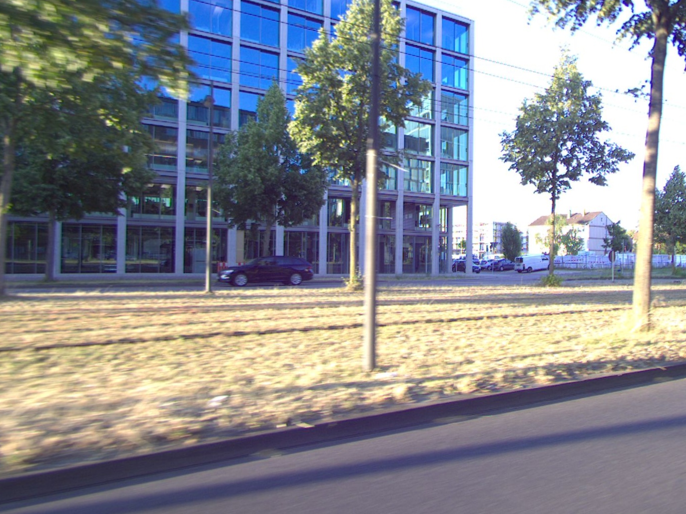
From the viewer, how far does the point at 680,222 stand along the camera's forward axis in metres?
43.2

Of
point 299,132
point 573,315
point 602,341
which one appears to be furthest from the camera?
point 299,132

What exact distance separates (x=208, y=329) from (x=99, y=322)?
6.84ft

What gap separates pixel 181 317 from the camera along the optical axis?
952 centimetres

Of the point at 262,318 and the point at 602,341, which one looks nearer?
the point at 602,341

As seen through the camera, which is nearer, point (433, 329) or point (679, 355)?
point (679, 355)

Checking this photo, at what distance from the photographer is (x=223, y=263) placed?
134 ft

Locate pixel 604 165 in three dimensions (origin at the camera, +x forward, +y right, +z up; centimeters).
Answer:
(2233, 1256, 421)

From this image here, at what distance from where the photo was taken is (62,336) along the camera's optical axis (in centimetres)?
771

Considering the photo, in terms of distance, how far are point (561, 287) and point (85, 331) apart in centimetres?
1552

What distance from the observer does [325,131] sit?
17063 millimetres

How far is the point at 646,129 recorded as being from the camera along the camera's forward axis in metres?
7.39

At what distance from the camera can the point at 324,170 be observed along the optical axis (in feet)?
94.7

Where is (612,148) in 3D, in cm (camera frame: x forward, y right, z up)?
(2139, 1244, 483)

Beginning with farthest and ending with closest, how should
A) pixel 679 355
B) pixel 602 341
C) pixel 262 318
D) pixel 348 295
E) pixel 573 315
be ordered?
pixel 348 295 → pixel 573 315 → pixel 262 318 → pixel 602 341 → pixel 679 355

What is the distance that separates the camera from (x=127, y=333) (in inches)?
317

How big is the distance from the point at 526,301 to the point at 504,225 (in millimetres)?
60140

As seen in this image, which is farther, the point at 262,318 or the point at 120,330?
the point at 262,318

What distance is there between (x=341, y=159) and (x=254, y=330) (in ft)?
33.3

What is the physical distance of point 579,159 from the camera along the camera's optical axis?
72.1ft

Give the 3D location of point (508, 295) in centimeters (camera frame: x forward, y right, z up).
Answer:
(1405, 485, -110)

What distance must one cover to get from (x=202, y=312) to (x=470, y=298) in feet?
22.7

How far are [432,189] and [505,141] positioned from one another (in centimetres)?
2548
